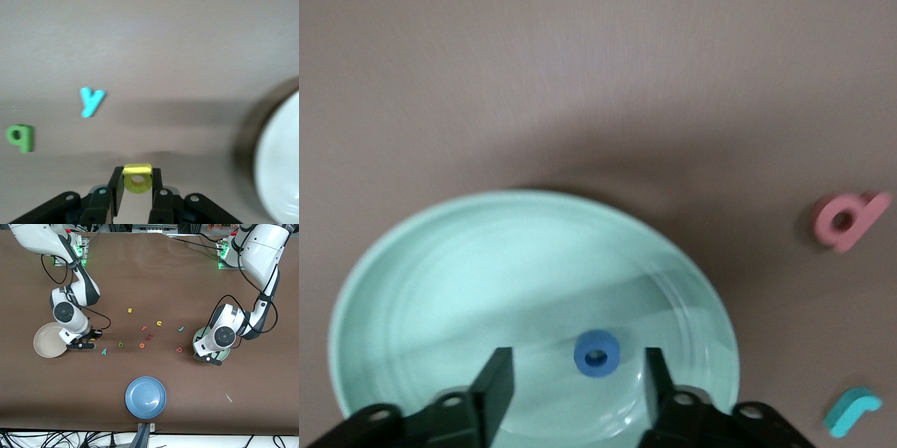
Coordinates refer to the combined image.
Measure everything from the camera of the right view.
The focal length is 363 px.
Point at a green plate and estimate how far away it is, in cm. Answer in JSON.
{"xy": [486, 271], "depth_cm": 17.9}
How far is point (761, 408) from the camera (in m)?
0.10
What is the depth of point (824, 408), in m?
0.21
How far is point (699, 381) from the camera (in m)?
0.19
